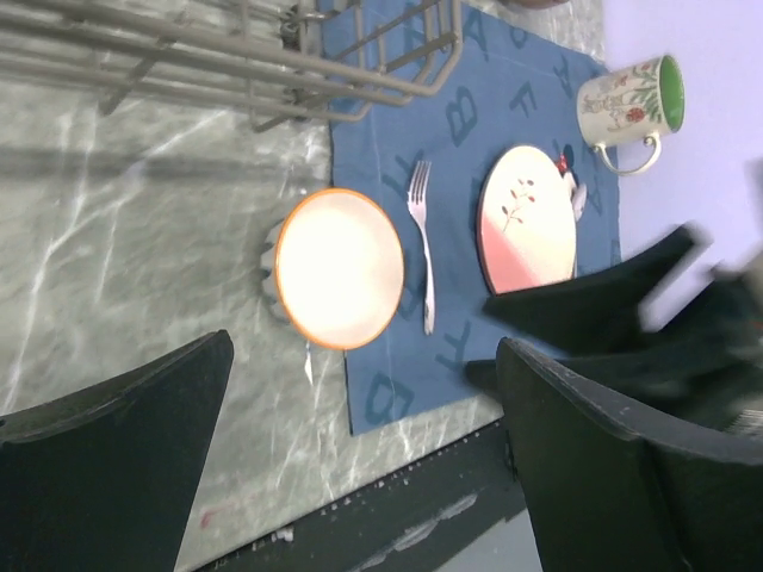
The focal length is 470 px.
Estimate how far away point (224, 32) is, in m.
0.322
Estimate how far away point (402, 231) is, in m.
0.432
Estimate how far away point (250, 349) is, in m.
0.338
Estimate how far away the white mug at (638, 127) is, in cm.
64.9
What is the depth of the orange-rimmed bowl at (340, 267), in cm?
32.7
